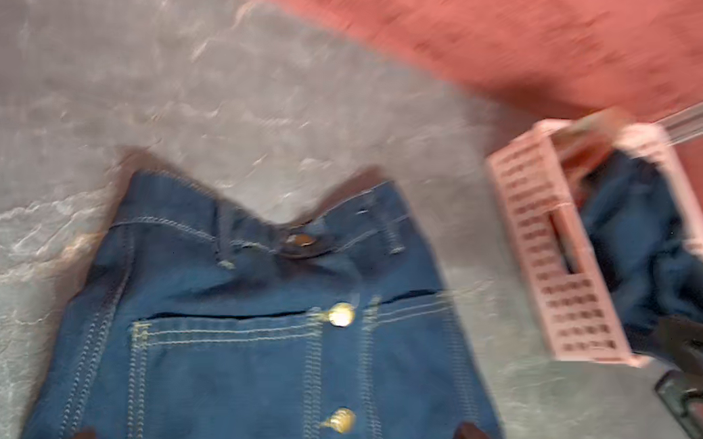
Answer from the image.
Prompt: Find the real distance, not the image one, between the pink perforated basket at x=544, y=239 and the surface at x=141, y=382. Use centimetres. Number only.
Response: 46.1

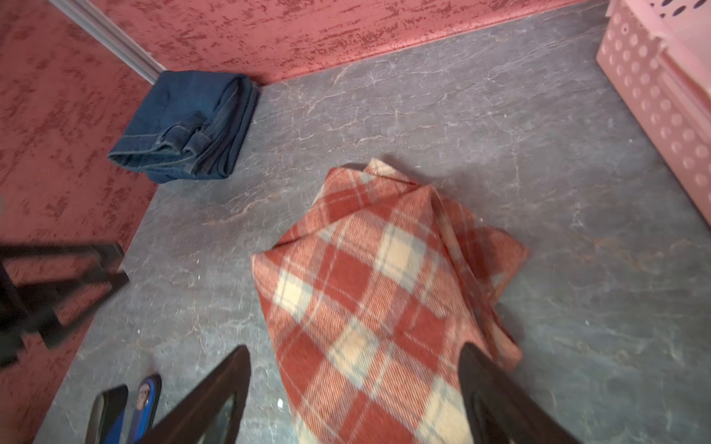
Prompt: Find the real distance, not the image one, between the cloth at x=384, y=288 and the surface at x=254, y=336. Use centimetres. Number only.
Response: 20.0

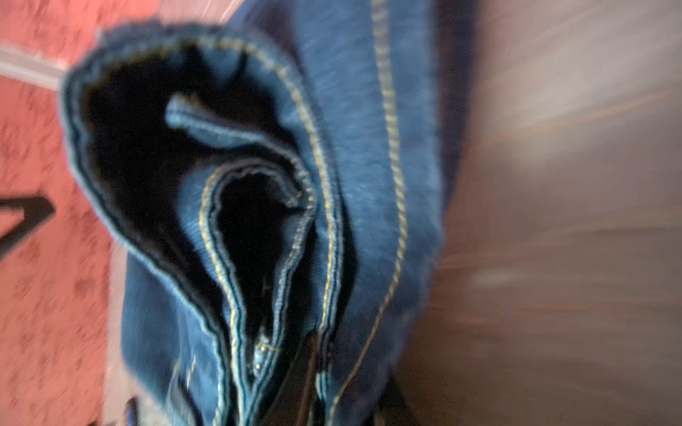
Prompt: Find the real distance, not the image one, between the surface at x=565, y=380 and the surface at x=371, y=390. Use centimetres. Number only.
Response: 5.0

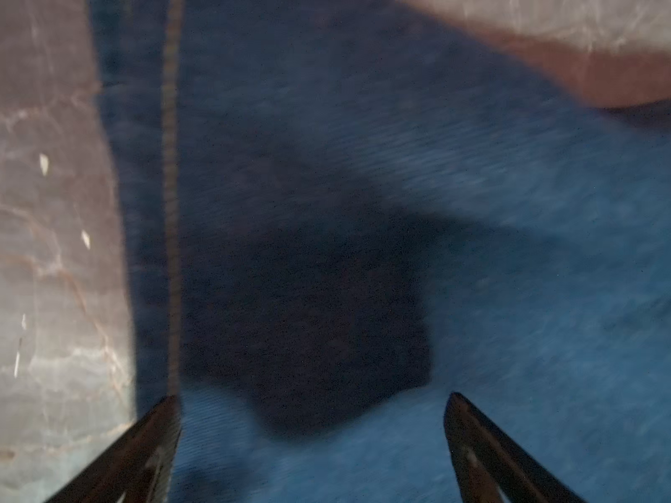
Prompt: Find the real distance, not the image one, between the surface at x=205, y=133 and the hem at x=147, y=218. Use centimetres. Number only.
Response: 3.9

